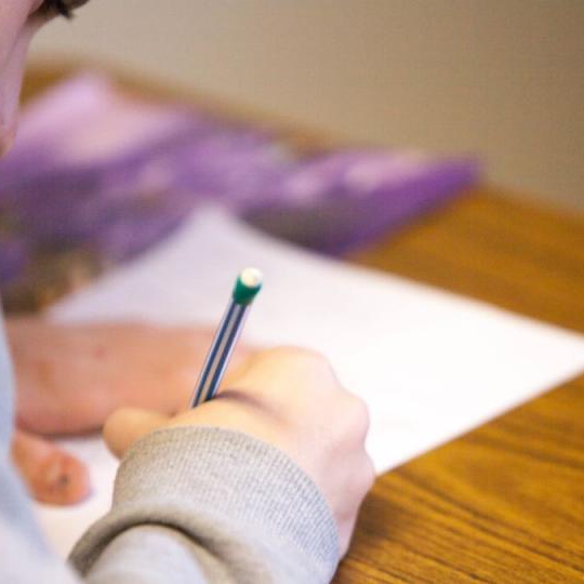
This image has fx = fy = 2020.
- Width across the pen near <226, 335>, please. Use metres. Tell me briefly.
- The true width of the pen near <226, 335> is 0.007 m.
- Which lies at the greater depth: the white paper near <345, 322> or the pen near <226, 335>? Answer in a sentence.
- Between the pen near <226, 335> and the white paper near <345, 322>, the one that lies farther from the camera is the white paper.
